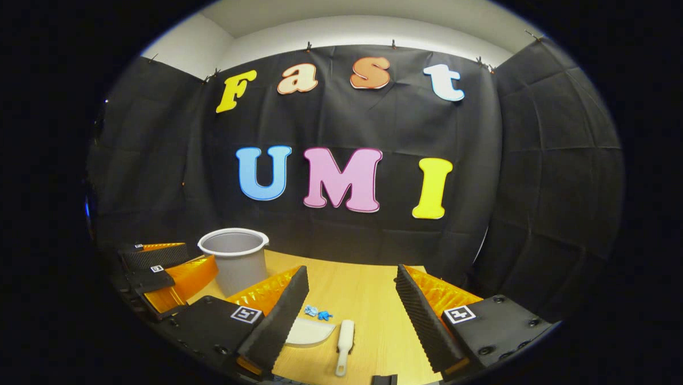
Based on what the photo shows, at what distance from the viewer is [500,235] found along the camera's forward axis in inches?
21.17

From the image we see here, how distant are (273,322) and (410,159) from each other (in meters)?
0.662

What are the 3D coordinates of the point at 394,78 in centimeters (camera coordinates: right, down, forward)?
(19.5, -49.4, 57.5)

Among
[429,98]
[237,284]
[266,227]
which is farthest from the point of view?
[266,227]

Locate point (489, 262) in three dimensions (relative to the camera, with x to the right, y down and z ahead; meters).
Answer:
(0.626, 0.322, 0.560)

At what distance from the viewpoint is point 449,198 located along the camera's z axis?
0.627 meters

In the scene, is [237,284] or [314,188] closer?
[237,284]

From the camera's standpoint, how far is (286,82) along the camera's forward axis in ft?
2.157

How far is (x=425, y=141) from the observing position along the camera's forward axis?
1.984ft

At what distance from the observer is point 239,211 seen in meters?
0.819

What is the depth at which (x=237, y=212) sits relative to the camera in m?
0.824

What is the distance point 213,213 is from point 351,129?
0.829 meters

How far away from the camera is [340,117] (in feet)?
2.108

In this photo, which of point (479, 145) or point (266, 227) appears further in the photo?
point (266, 227)

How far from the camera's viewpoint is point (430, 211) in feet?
2.133

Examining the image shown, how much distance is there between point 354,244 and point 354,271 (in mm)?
129

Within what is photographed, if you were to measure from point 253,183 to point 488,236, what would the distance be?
1055mm

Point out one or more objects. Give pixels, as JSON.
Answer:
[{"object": "broom", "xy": [343, 344]}]
